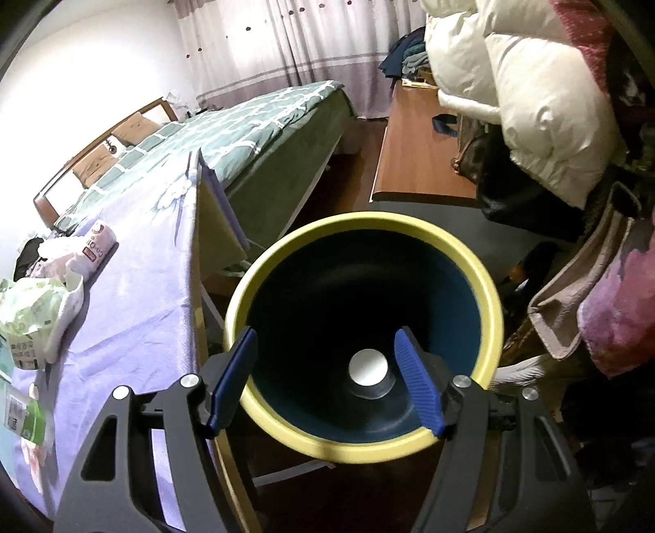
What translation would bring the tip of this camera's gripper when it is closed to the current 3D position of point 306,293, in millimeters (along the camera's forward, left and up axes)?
(162, 23, 7)

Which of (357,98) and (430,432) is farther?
(357,98)

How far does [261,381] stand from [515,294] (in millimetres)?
470

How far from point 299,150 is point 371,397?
1100 mm

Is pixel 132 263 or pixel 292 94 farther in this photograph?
pixel 292 94

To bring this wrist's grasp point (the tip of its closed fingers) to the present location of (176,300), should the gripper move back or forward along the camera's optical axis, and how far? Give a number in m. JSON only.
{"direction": "forward", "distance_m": 0.036}

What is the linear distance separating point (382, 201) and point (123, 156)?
8.188 feet

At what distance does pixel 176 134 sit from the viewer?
5.880ft

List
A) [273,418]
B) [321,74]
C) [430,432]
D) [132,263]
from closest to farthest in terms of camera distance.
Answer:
[430,432], [273,418], [132,263], [321,74]

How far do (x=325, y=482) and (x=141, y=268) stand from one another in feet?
2.480

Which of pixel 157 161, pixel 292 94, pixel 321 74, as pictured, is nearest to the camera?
pixel 157 161

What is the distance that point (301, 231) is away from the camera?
267mm

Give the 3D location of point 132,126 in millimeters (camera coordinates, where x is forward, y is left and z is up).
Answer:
(1707, 1995, 1466)

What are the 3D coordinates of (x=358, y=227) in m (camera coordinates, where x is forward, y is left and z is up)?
(0.270, -0.037, 0.044)

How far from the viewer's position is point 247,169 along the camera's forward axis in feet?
2.685

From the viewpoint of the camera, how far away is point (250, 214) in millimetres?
839

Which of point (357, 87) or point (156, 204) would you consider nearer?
point (156, 204)

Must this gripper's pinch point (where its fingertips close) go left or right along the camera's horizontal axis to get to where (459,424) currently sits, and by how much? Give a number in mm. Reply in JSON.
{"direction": "right", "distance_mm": 36}

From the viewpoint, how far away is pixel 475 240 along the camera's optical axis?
0.497 metres

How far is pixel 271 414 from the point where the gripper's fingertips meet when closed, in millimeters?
79

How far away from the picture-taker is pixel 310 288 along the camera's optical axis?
0.961 feet

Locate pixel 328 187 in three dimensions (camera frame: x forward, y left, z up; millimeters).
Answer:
(1670, -26, 551)

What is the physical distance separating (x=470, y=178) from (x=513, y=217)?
0.253m

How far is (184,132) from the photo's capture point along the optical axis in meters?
1.735

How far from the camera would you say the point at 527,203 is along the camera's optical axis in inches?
9.38

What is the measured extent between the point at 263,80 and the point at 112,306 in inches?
123.58

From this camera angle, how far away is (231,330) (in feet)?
0.656
